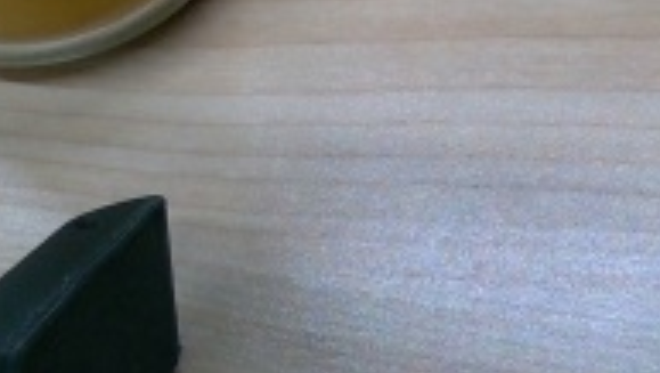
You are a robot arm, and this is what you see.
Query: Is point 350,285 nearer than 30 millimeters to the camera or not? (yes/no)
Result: no
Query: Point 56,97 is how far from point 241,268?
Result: 29 millimeters
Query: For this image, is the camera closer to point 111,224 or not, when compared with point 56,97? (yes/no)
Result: yes
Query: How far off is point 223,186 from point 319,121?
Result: 11 millimeters
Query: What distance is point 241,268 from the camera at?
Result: 68 millimeters
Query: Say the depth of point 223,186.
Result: 72 millimeters
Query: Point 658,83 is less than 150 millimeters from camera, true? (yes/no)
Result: yes
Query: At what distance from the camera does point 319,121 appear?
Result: 74 millimeters
